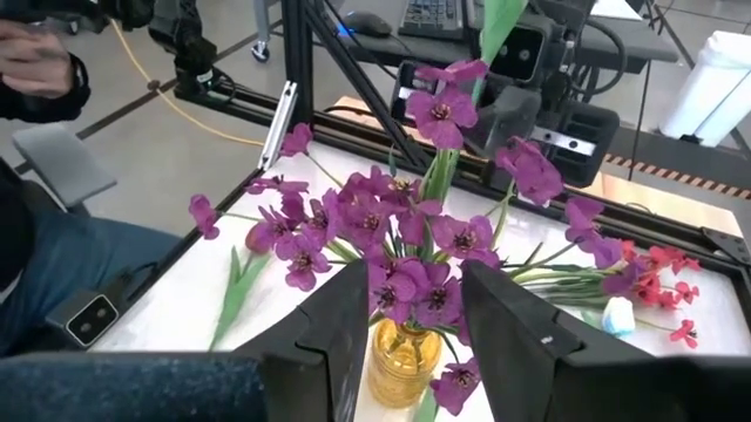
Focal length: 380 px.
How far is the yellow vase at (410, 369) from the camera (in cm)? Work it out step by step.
Actual size ≈ 5.9 cm
Edge pixels: (371, 358), (432, 375)
Apparent size = sqrt((432 - 371)^2 + (375 - 358)^2) = 63 px
Depth = focal length * actual size / apparent size = 380 * 5.9 / 63 = 35.6 cm
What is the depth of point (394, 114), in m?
0.352
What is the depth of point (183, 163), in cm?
180.4
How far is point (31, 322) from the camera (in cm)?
61.0
